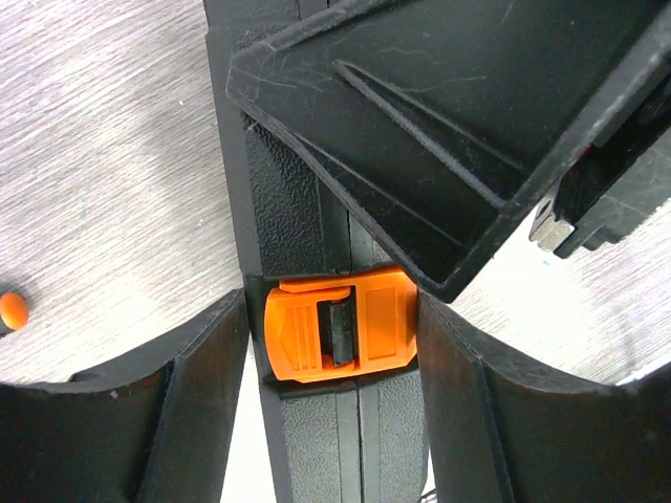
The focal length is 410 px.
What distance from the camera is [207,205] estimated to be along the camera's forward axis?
10.14 inches

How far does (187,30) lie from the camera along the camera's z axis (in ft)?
0.744

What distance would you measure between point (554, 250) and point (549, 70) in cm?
4.8

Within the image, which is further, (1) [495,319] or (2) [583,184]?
(1) [495,319]

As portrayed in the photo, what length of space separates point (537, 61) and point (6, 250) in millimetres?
291

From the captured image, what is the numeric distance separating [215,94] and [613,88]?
0.099m

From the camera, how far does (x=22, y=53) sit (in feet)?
0.705

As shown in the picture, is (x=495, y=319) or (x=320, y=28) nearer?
(x=320, y=28)

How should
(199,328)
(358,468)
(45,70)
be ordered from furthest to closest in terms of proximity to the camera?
1. (45,70)
2. (358,468)
3. (199,328)

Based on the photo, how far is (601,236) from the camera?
92mm

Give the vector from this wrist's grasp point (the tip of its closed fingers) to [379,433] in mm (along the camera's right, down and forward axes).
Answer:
(18, 49, 0)

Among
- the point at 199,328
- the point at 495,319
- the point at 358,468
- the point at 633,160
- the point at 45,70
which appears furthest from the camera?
the point at 495,319

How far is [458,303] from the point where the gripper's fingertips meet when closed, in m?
0.196

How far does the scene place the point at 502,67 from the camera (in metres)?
0.068

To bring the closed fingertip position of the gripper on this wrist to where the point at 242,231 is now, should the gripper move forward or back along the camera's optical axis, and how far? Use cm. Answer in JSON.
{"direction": "back", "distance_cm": 1.9}

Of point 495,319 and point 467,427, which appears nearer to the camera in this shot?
point 467,427

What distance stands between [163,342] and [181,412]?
0.060 ft

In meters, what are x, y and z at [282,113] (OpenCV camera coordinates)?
(-0.013, -0.034, 0.099)

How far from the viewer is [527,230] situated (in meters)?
0.309

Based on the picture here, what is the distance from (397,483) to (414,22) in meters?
0.157

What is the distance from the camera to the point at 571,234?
93 mm

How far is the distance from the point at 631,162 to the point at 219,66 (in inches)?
4.09

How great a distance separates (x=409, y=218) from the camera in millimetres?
86

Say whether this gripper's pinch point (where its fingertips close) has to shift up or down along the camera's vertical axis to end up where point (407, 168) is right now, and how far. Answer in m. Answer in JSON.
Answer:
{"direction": "up", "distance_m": 0.034}

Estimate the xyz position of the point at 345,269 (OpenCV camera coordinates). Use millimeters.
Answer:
(3, 5, 130)

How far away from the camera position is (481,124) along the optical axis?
0.237ft

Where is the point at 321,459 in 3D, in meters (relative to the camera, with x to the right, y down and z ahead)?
(-0.005, 0.075, 0.148)
